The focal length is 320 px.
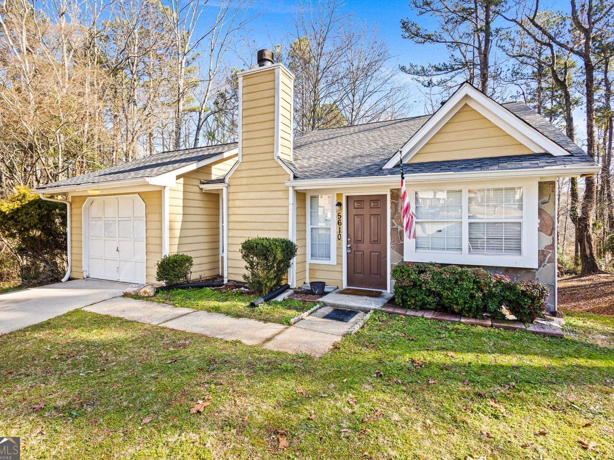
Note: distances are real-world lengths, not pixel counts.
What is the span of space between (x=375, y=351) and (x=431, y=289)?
2.05 metres

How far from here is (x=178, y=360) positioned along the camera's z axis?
3.72m

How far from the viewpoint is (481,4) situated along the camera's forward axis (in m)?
12.8

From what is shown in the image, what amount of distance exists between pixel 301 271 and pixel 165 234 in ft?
11.0

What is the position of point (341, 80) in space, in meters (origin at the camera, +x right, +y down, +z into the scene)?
(1.84, -8.17, 17.48)

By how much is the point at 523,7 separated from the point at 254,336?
14.8 meters

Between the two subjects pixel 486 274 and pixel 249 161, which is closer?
pixel 486 274

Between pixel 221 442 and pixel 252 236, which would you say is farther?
pixel 252 236

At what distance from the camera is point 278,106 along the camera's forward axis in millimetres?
7495

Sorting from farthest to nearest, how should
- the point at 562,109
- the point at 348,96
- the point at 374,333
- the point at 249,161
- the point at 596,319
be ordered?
the point at 348,96 → the point at 562,109 → the point at 249,161 → the point at 596,319 → the point at 374,333

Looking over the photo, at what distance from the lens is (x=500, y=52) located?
13954 millimetres

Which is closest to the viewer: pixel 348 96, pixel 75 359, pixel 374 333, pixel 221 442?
pixel 221 442

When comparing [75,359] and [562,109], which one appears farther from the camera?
[562,109]

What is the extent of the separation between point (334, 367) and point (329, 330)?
4.11 ft

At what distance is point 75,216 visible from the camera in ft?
30.0

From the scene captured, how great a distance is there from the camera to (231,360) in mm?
3744

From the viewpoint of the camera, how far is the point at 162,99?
603 inches

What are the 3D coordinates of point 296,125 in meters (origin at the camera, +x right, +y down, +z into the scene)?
(-0.66, -5.99, 18.20)

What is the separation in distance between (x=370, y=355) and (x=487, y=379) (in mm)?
1249

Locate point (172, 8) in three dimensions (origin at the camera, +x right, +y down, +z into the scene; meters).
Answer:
(-6.56, -10.74, 15.27)

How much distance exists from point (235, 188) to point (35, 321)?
4674mm

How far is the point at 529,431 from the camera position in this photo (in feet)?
8.48

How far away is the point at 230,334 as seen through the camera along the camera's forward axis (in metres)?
4.61
